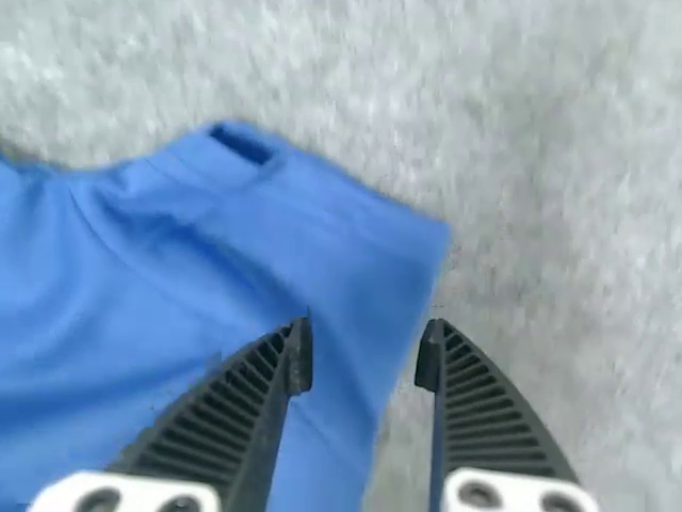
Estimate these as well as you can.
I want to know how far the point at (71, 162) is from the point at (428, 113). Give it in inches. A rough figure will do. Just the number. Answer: 5
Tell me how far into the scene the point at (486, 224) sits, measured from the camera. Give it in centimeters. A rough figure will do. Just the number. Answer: 18
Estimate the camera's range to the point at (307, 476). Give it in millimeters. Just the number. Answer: 170
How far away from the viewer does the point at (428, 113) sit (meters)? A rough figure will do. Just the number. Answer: 0.17
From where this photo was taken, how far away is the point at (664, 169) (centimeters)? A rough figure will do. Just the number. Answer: 20
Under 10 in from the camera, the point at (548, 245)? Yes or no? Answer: yes
